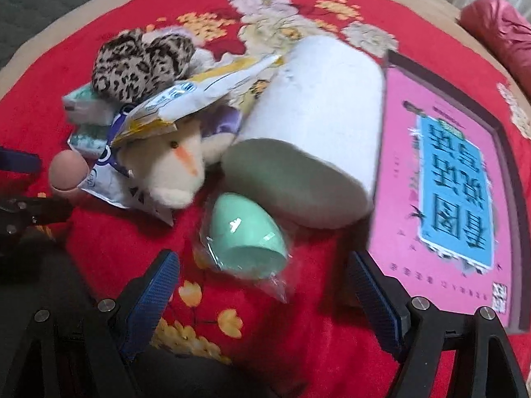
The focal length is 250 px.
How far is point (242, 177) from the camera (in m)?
0.157
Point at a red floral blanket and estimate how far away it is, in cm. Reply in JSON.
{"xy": [314, 348], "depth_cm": 13.5}
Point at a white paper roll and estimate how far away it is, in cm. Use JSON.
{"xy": [303, 155], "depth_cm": 12.1}
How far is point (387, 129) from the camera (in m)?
0.232
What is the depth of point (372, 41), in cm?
35.2
